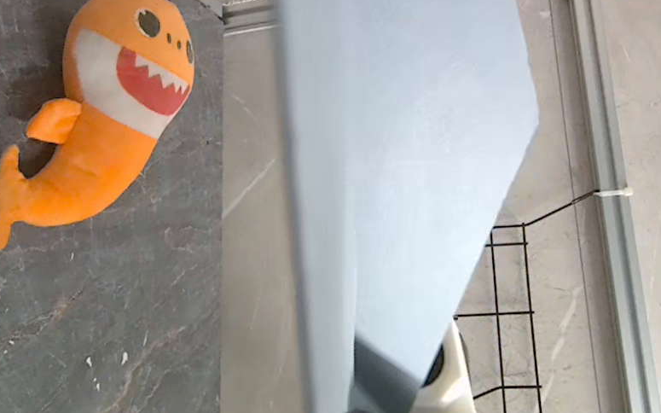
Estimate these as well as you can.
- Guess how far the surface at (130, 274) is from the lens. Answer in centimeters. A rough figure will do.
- That's 57 cm.
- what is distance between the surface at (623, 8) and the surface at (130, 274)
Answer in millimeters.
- Around 640 mm.
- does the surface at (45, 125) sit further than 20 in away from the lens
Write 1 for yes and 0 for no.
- 0
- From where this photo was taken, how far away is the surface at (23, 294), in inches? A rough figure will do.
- That's 18 in.
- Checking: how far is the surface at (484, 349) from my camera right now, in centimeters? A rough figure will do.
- It's roughly 71 cm from the lens.
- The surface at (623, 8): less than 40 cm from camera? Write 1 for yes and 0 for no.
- 0
